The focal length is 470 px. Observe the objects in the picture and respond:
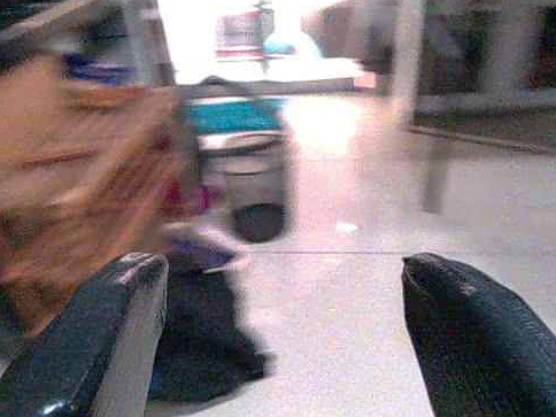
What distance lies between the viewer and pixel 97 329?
67 millimetres

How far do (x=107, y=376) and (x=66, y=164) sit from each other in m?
1.019

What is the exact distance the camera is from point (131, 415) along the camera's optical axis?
7.9 centimetres

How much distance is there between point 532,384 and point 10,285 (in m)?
1.034

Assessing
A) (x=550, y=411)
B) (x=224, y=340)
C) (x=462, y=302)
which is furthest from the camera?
(x=224, y=340)

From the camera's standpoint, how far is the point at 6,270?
3.031 feet

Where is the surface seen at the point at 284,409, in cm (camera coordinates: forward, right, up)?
(90.4, 1.2, -39.3)

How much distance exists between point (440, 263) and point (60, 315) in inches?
2.81

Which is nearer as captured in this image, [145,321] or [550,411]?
[550,411]

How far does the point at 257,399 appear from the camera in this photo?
92.2 cm

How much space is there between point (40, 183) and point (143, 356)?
96.8 centimetres

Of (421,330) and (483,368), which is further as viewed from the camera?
(421,330)

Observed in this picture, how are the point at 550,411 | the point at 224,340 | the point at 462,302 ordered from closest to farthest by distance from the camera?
1. the point at 550,411
2. the point at 462,302
3. the point at 224,340

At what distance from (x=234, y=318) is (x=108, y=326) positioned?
3.119 ft

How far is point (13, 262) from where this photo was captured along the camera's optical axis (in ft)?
3.042

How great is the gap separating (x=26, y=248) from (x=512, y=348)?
1.035 m

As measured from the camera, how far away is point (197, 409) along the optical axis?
0.913 metres

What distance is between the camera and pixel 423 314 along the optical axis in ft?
0.315

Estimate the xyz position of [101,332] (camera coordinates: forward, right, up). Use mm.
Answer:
(66, -26, -18)

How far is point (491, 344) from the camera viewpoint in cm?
7.1

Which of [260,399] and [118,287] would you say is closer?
[118,287]

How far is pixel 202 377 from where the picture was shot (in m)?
0.901

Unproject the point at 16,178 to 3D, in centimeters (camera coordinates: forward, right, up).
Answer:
(95.8, -55.2, 6.3)
